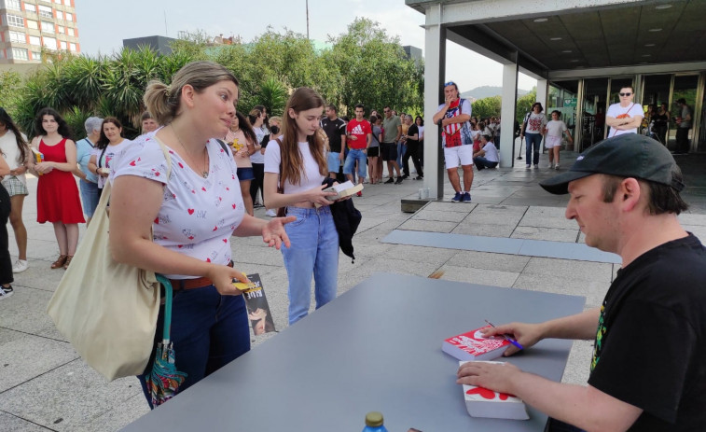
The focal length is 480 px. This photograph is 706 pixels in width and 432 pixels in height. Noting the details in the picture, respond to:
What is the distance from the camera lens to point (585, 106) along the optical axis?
17.7 metres

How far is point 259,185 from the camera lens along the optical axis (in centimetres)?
857

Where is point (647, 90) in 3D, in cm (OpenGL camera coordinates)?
(1059, 452, -1708)

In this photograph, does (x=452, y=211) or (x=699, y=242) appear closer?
(x=699, y=242)

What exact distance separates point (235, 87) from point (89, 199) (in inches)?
212

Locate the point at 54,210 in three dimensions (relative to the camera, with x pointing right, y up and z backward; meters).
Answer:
(-3.30, 0.06, -5.26)

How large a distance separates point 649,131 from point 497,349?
50.0ft

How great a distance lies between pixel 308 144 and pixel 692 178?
1015 centimetres

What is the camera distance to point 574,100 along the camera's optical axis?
62.6 feet

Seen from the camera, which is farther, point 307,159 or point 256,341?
point 256,341

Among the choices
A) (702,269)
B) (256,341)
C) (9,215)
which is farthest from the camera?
(9,215)

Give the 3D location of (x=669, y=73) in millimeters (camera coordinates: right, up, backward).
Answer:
(10291, 4645, -15477)

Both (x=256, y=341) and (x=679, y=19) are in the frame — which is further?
(x=679, y=19)

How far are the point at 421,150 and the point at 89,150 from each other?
25.4 ft

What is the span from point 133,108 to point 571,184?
17852 millimetres

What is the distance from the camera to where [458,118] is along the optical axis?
23.1 ft

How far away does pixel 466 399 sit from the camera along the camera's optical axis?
123 cm

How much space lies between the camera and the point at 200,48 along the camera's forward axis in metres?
30.6

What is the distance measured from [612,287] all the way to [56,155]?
5.69 m

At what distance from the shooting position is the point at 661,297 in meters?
1.00

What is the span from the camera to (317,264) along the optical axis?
9.18ft

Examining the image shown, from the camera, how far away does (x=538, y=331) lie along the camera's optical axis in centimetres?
159

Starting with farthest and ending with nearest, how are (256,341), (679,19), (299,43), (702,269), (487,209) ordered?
(299,43)
(679,19)
(487,209)
(256,341)
(702,269)
